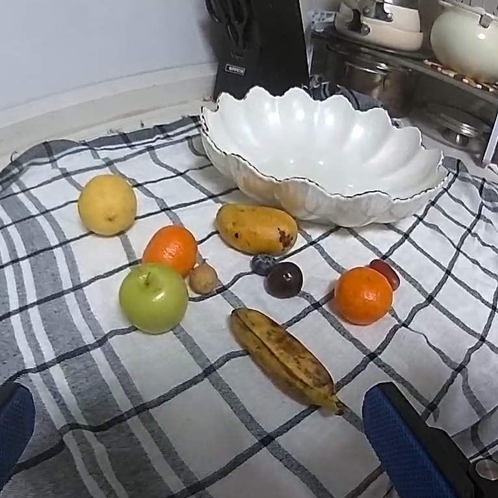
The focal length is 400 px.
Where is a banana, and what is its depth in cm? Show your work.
Position in the image: (285, 358)
Endpoints: (271, 379), (303, 345)
Span in pixels = sqrt((303 - 271)^2 + (379 - 345)^2) = 47 px
Actual span: about 3.0 cm
Distance = focal length * actual span / span in pixels = 400 * 3.0 / 47 = 25.5 cm
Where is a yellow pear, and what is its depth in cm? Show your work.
Position in the image: (107, 204)
Endpoints: (97, 175), (117, 235)
Span in pixels = sqrt((117 - 97)^2 + (235 - 175)^2) = 63 px
Actual span: about 5.8 cm
Distance = focal length * actual span / span in pixels = 400 * 5.8 / 63 = 36.8 cm
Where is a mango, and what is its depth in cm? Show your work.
Position in the image: (257, 228)
Endpoints: (215, 225), (297, 234)
Span in pixels = sqrt((297 - 215)^2 + (234 - 225)^2) = 82 px
Actual span: about 7.3 cm
Distance = focal length * actual span / span in pixels = 400 * 7.3 / 82 = 35.6 cm
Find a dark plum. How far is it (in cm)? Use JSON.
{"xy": [283, 280], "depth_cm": 30.8}
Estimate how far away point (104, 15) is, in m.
0.487
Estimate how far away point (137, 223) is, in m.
0.387
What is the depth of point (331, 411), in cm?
22.6
